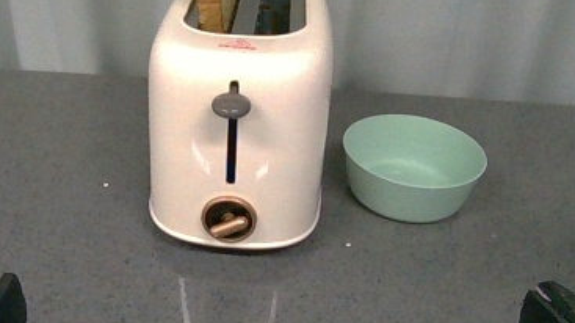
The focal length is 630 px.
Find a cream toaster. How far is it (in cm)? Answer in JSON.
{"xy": [242, 96], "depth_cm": 38.5}
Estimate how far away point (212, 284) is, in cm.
45.1
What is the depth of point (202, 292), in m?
0.443
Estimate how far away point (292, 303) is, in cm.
43.5
